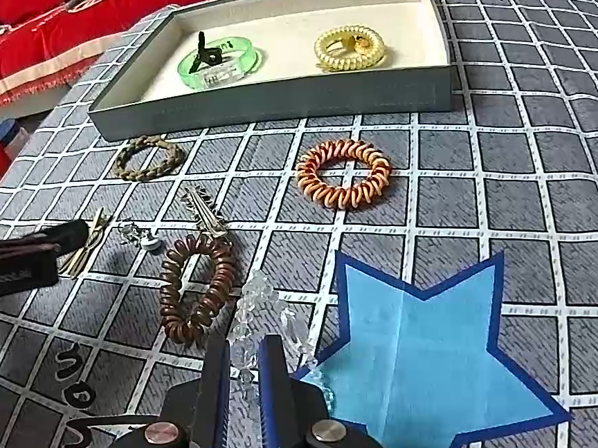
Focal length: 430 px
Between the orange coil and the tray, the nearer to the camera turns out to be the orange coil.
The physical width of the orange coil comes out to 54 mm.
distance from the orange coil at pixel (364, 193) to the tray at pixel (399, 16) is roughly 251 mm
